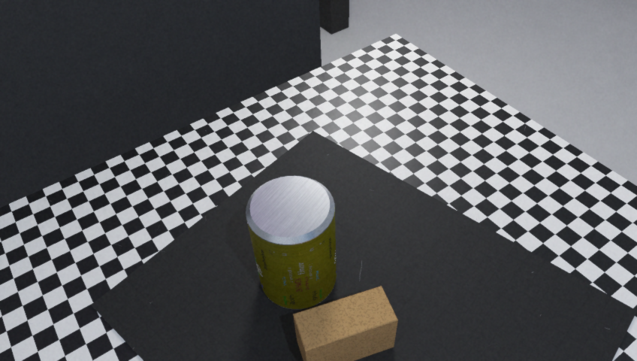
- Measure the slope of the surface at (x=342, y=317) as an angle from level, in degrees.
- 0 deg
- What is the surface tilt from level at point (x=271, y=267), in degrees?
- 90 deg
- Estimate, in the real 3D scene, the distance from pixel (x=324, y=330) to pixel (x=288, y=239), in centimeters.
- 8.0 cm
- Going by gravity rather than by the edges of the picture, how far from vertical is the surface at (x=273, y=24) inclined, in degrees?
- 0 deg
